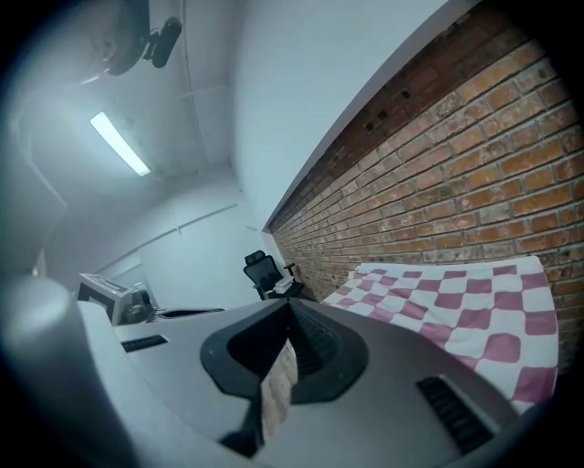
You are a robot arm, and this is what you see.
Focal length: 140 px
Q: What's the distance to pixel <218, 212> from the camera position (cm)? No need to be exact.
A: 247
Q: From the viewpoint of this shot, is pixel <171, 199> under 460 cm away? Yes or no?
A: yes
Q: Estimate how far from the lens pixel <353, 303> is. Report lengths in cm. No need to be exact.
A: 50
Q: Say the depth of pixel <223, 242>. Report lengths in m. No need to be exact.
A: 2.43
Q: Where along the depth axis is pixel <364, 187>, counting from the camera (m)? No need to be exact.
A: 0.60
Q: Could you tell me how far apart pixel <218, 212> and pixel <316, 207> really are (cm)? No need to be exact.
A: 217
